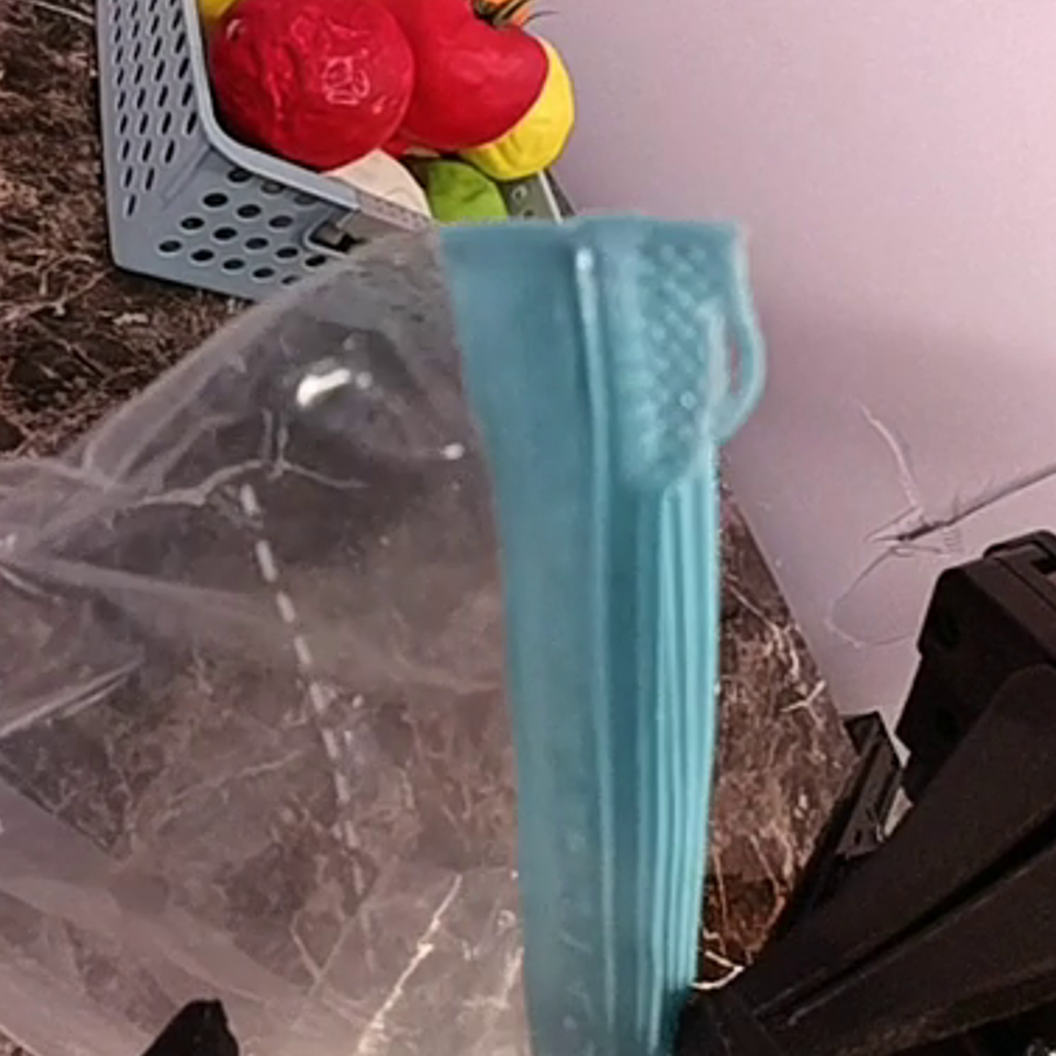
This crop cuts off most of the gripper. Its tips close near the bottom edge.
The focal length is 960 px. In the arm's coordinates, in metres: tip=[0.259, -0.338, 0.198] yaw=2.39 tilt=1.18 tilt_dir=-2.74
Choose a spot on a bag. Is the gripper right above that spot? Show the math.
Bag: pixel (127, 698)
Spot straight below the gripper: (461, 1042)
Gap right in the picture ≈ 0.038 m (measured in the arm's xy plane; from this camera angle, the point appears left of the landing spot)
Gap up in the picture ≈ 0.109 m
Picture right, in the arm's axes = (cos(yaw), sin(yaw)) = (cos(2.39), sin(2.39)) = (-0.731, 0.683)
Picture up, in the arm's axes = (-sin(yaw), cos(yaw)) = (-0.683, -0.731)
Move = gap right * picture right + gap up * picture up = 0.038 * (-0.731, 0.683) + 0.109 * (-0.683, -0.731) = (-0.102, -0.054) m
Goal = tip + move = (0.259, -0.338) + (-0.102, -0.054) = (0.157, -0.392) m
Distance to move = sqrt((-0.102)^2 + (-0.054)^2) = 0.115 m
Lined up (within 0.02 m)? 0.115 >= 0.02, so no
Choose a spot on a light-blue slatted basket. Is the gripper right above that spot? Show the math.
Light-blue slatted basket: pixel (166, 155)
Spot straight below the gripper: (461, 1042)
Gap right in the picture ≈ -0.014 m
Gap up in the picture ≈ 0.281 m
Picture right, in the arm's axes = (cos(yaw), sin(yaw)) = (cos(2.39), sin(2.39)) = (-0.731, 0.683)
Picture up, in the arm's axes = (-sin(yaw), cos(yaw)) = (-0.683, -0.731)
Move = gap right * picture right + gap up * picture up = -0.014 * (-0.731, 0.683) + 0.281 * (-0.683, -0.731) = (-0.182, -0.215) m
Goal = tip + move = (0.259, -0.338) + (-0.182, -0.215) = (0.077, -0.553) m
Distance to move = sqrt((-0.182)^2 + (-0.215)^2) = 0.282 m
Lined up (within 0.02 m)? 0.282 >= 0.02, so no
